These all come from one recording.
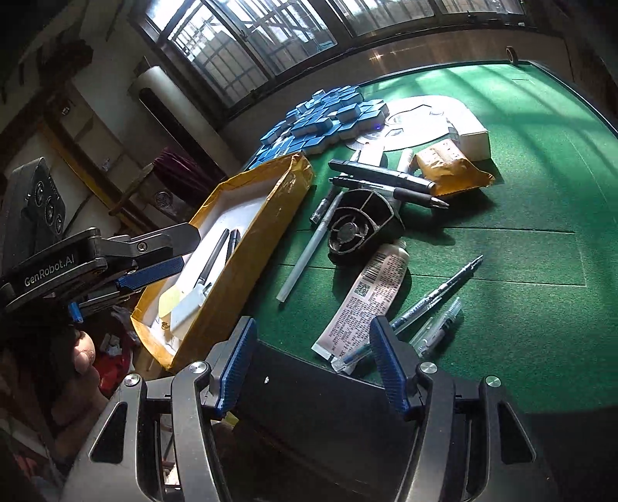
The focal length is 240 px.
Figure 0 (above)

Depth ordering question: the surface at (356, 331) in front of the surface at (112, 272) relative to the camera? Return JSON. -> {"answer": false}
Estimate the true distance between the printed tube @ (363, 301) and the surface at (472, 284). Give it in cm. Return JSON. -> {"answer_cm": 8}
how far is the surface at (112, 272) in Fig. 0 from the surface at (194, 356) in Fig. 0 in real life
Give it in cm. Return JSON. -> {"answer_cm": 13}
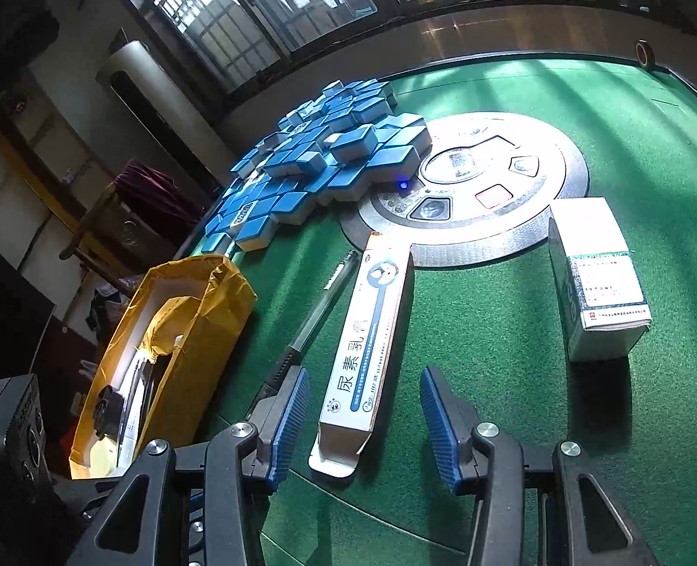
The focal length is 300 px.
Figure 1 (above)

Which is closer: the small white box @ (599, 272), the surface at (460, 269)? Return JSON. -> {"answer": "small white box @ (599, 272)"}
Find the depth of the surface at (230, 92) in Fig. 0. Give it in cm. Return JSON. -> {"answer_cm": 165}
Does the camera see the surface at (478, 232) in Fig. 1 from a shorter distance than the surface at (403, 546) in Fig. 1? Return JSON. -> {"answer": false}
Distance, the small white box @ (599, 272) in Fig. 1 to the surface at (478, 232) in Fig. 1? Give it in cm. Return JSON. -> {"answer_cm": 10}
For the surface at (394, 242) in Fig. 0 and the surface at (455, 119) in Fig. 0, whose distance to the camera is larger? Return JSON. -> {"answer": "surface at (455, 119) in Fig. 0"}
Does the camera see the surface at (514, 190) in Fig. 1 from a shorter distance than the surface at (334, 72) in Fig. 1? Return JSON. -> {"answer": true}
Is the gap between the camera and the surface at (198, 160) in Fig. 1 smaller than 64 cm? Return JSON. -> {"answer": false}
